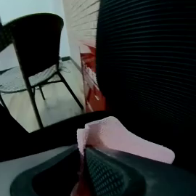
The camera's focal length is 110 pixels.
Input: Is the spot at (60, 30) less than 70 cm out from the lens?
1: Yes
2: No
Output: 1
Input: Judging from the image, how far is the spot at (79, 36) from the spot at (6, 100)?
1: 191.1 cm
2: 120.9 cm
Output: 2
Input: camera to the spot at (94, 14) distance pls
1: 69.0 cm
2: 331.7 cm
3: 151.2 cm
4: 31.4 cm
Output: 1
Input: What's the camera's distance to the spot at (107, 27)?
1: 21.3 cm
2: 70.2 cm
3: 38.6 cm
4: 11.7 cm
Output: 4
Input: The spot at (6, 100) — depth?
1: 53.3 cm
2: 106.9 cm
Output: 2
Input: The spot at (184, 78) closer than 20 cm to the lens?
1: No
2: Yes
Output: 2
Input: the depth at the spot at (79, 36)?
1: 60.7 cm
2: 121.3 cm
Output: 2
